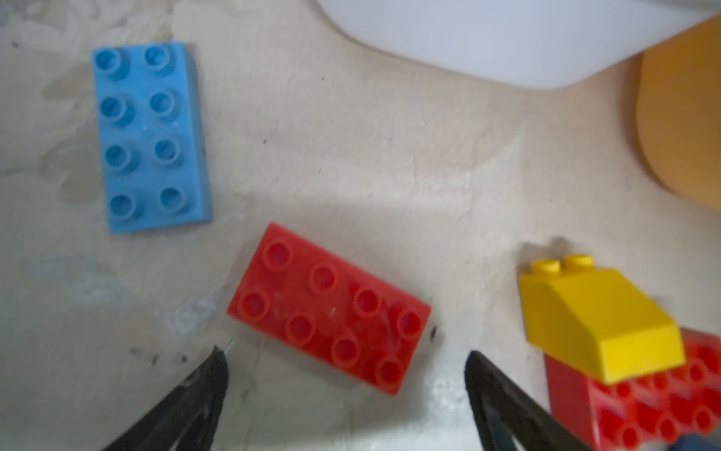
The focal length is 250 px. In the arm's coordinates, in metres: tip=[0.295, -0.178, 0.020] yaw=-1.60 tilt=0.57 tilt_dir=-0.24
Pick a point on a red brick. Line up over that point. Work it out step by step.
Red brick: pixel (329, 308)
Going straight down, the gripper lands at: (344, 363)
Offset right in the image ≈ -0.006 m
Offset up in the image ≈ 0.020 m
Image right, in the arm's axes = (cos(yaw), sin(yaw)) = (cos(-1.60), sin(-1.60)) = (-0.029, -1.000)
Image up, in the arm's axes = (-sin(yaw), cos(yaw)) = (1.000, -0.029)
Move = offset right × image right + offset up × image up = -0.006 × (-0.029, -1.000) + 0.020 × (1.000, -0.029) = (0.020, 0.005) m
New position = tip + move = (0.295, -0.178) + (0.020, 0.005) = (0.315, -0.173) m
Distance to move = √(0.020² + 0.005²) = 0.021 m
Already lined up (within 0.02 m)? 0.021 ≥ 0.02, so no
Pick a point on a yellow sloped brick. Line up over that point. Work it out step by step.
Yellow sloped brick: pixel (597, 320)
Going straight down, the gripper lands at: (344, 363)
Offset right in the image ≈ 0.088 m
Offset up in the image ≈ 0.016 m
Image right, in the arm's axes = (cos(yaw), sin(yaw)) = (cos(-1.60), sin(-1.60)) = (-0.029, -1.000)
Image up, in the arm's axes = (-sin(yaw), cos(yaw)) = (1.000, -0.029)
Move = offset right × image right + offset up × image up = 0.088 × (-0.029, -1.000) + 0.016 × (1.000, -0.029) = (0.013, -0.088) m
New position = tip + move = (0.295, -0.178) + (0.013, -0.088) = (0.308, -0.266) m
Distance to move = √(0.013² + (-0.088)²) = 0.089 m
Already lined up (within 0.02 m)? 0.089 ≥ 0.02, so no
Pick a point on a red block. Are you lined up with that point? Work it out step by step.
Red block: pixel (643, 406)
Going straight down, the gripper lands at: (344, 363)
Offset right in the image ≈ 0.114 m
Offset up in the image ≈ -0.018 m
Image right, in the arm's axes = (cos(yaw), sin(yaw)) = (cos(-1.60), sin(-1.60)) = (-0.029, -1.000)
Image up, in the arm's axes = (-sin(yaw), cos(yaw)) = (1.000, -0.029)
Move = offset right × image right + offset up × image up = 0.114 × (-0.029, -1.000) + (-0.018) × (1.000, -0.029) = (-0.021, -0.113) m
New position = tip + move = (0.295, -0.178) + (-0.021, -0.113) = (0.274, -0.291) m
Distance to move = √((-0.021)² + (-0.113)²) = 0.115 m
Lined up (within 0.02 m)? 0.115 ≥ 0.02, so no
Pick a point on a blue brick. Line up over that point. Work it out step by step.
Blue brick: pixel (150, 136)
Going straight down, the gripper lands at: (344, 363)
Offset right in the image ≈ -0.069 m
Offset up in the image ≈ 0.078 m
Image right, in the arm's axes = (cos(yaw), sin(yaw)) = (cos(-1.60), sin(-1.60)) = (-0.029, -1.000)
Image up, in the arm's axes = (-sin(yaw), cos(yaw)) = (1.000, -0.029)
Move = offset right × image right + offset up × image up = -0.069 × (-0.029, -1.000) + 0.078 × (1.000, -0.029) = (0.080, 0.067) m
New position = tip + move = (0.295, -0.178) + (0.080, 0.067) = (0.375, -0.111) m
Distance to move = √(0.080² + 0.067²) = 0.104 m
Already lined up (within 0.02 m)? 0.104 ≥ 0.02, so no
